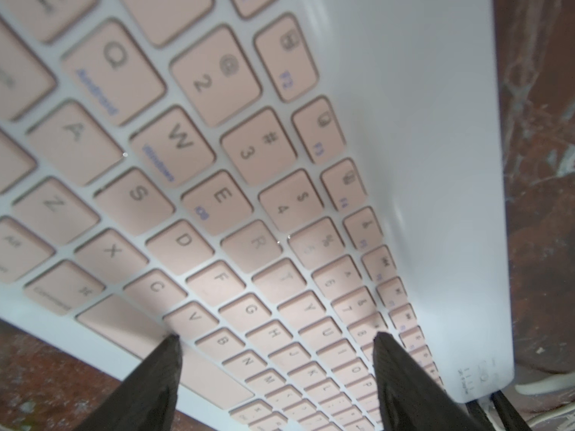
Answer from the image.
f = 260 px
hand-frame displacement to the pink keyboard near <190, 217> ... left: 2.3 centimeters, up: 5.4 centimeters, back: 0.4 centimeters
